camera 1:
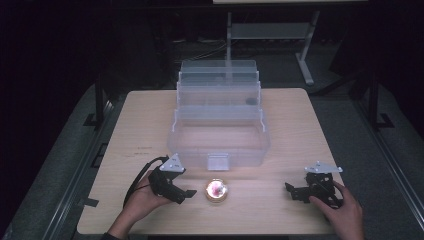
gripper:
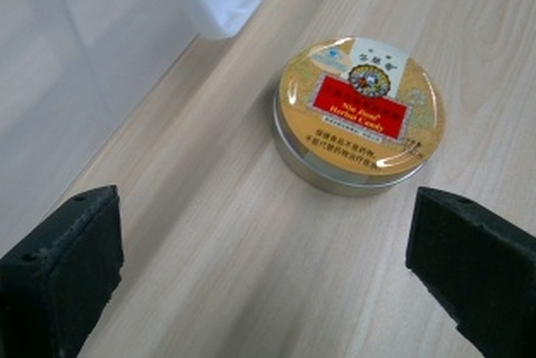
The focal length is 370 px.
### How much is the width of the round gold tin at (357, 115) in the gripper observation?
Approx. 0.070 m.

